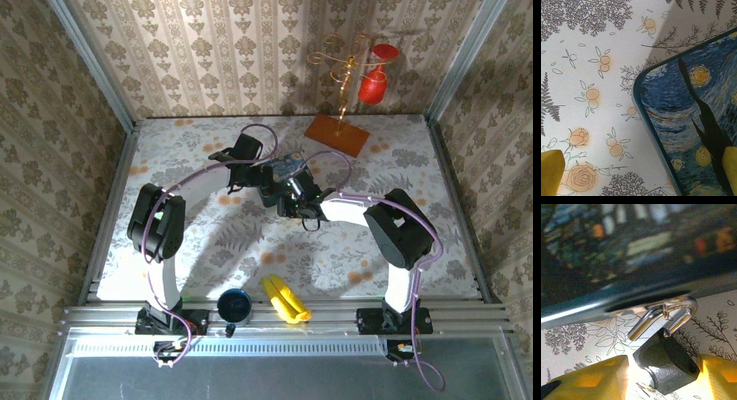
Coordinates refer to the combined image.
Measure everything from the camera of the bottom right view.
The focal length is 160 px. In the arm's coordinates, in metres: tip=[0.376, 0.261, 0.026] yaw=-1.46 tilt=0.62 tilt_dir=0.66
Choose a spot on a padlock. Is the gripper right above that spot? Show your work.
Padlock: at (666, 362)
Spot straight below the gripper: (662, 362)
Gap right in the picture ~ 0.004 m
Gap up in the picture ~ 0.001 m
Picture right, in the arm's axes = (cos(yaw), sin(yaw)) = (cos(-1.46), sin(-1.46)) = (0.111, -0.994)
Picture up, in the arm's axes = (-sin(yaw), cos(yaw)) = (0.994, 0.111)
Move = gap right * picture right + gap up * picture up = 0.004 * (0.111, -0.994) + 0.001 * (0.994, 0.111) = (0.001, -0.004) m
Goal = tip + move = (0.376, 0.261) + (0.001, -0.004) = (0.377, 0.257) m
Length of the move = sqrt(0.001**2 + (-0.004)**2) = 0.004 m
Lined up (within 0.02 m)? 0.004 < 0.02, so yes
